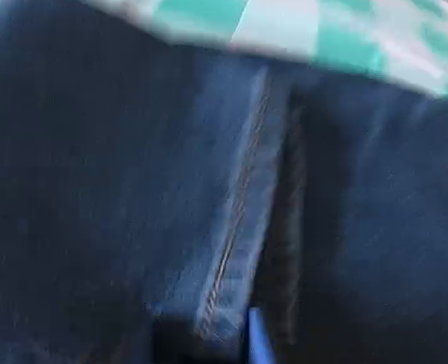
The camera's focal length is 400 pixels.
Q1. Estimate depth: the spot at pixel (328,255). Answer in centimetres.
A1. 16.2 centimetres.

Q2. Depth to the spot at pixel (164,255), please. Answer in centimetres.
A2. 14.3 centimetres.

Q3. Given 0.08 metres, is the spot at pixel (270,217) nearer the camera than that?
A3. No.

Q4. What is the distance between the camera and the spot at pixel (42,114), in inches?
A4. 6.0 inches.

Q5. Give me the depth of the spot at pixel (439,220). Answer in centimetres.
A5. 18.8 centimetres.

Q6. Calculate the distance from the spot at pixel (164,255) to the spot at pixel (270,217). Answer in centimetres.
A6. 4.5 centimetres.

